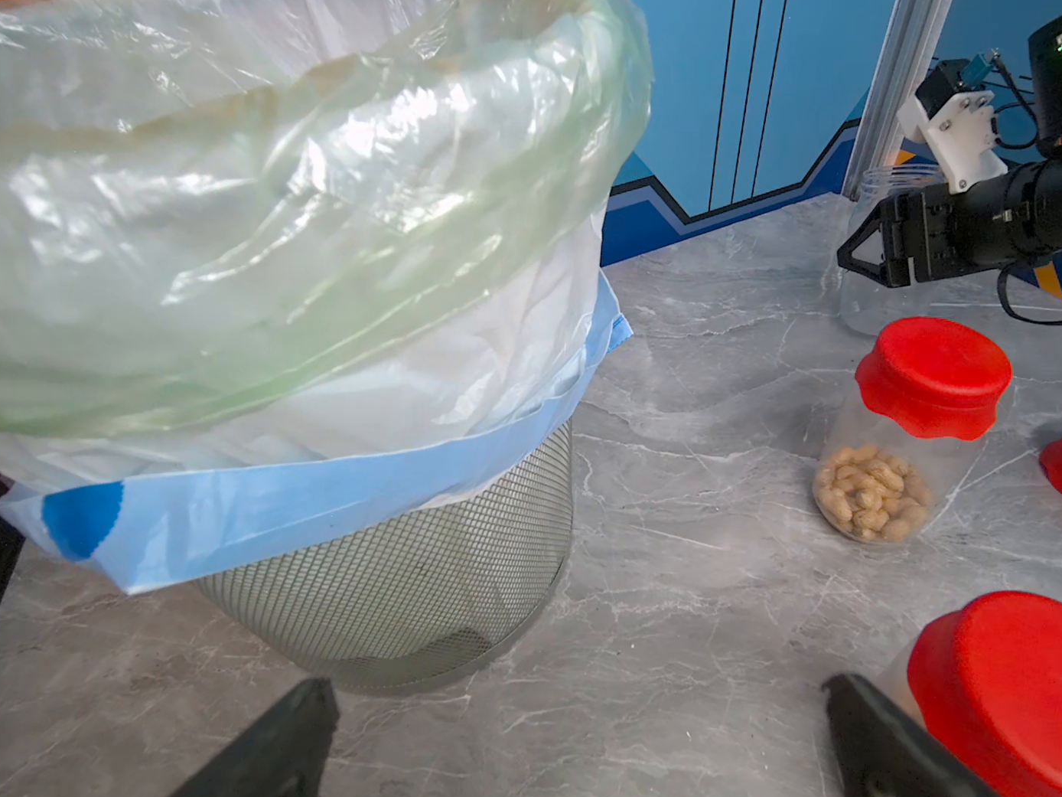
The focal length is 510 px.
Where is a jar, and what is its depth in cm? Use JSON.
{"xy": [919, 409], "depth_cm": 27.7}
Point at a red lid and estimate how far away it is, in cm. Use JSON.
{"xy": [1037, 694], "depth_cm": 17.0}
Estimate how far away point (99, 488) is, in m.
0.128
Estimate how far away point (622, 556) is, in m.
0.354
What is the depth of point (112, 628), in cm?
33.2
